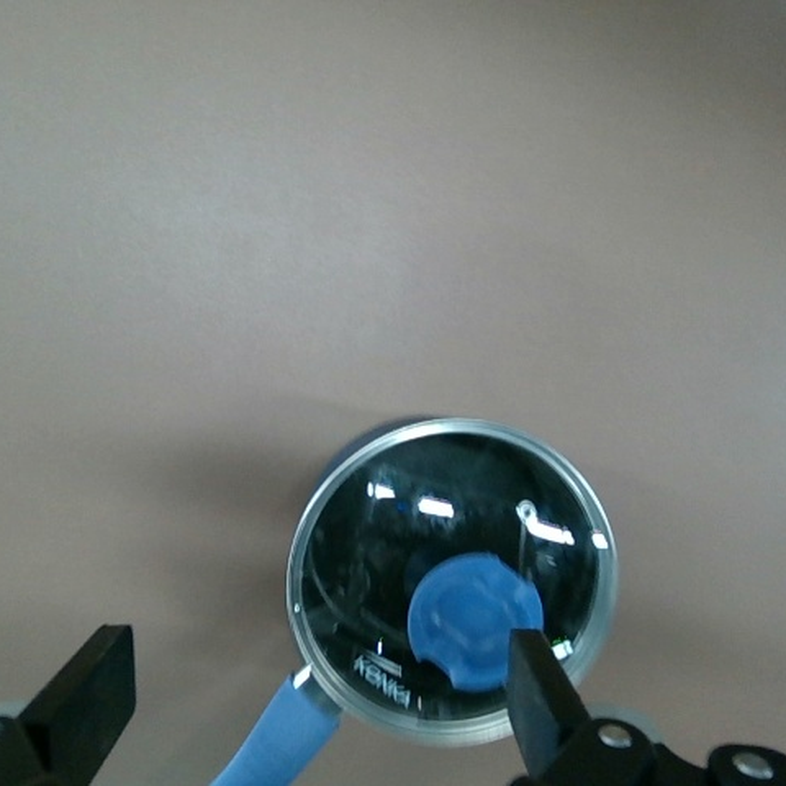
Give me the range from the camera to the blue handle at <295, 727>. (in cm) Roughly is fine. 33 centimeters
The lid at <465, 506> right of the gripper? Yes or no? yes
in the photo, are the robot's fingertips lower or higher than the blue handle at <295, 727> higher
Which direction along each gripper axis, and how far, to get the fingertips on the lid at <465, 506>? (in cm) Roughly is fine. 7 centimeters to the right; 2 centimeters down; 21 centimeters forward
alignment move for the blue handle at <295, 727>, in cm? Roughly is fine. 3 centimeters to the left; 12 centimeters down
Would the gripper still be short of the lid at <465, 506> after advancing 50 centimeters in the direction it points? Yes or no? no
